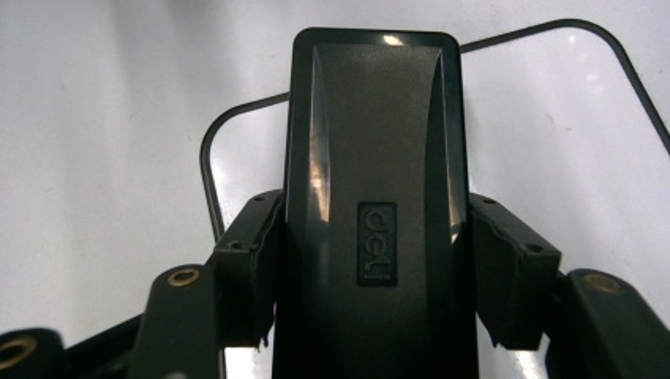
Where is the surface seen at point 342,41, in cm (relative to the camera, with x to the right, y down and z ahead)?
(0.2, -3.8, 8.8)

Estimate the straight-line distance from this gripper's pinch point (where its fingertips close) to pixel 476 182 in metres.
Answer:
0.043

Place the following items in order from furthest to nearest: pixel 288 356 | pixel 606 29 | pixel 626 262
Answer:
pixel 606 29 > pixel 626 262 > pixel 288 356

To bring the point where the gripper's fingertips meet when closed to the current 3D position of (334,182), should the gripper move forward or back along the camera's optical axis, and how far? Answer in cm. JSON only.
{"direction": "back", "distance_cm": 3.3}

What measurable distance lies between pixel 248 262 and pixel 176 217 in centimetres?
7.4

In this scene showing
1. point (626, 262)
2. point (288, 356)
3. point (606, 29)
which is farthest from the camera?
point (606, 29)

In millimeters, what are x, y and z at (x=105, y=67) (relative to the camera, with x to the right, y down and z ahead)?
(-93, -49, 138)

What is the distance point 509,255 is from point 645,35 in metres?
0.135

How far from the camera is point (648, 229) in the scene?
11.6 centimetres

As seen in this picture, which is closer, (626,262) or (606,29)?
(626,262)

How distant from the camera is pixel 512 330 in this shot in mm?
64

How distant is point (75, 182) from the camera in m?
0.127

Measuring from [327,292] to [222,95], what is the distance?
9.4 centimetres

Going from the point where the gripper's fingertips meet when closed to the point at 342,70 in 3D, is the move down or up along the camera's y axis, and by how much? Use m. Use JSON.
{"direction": "up", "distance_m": 0.036}

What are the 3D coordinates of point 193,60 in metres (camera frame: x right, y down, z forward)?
(-0.057, -0.052, 0.137)

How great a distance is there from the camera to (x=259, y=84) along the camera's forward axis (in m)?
0.134

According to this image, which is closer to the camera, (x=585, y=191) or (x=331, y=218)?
(x=331, y=218)

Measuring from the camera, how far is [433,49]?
8.7cm

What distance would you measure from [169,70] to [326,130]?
9.0 centimetres

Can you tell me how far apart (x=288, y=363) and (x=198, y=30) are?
131mm

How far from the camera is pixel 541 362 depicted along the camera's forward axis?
97 mm

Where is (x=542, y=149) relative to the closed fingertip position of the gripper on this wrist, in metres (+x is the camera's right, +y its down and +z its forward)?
(0.066, -0.021, 0.011)

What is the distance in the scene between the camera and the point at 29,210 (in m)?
0.125

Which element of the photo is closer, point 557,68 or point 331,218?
point 331,218

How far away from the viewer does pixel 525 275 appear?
61 millimetres

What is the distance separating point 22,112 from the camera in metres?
0.134

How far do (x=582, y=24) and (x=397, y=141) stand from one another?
11.2cm
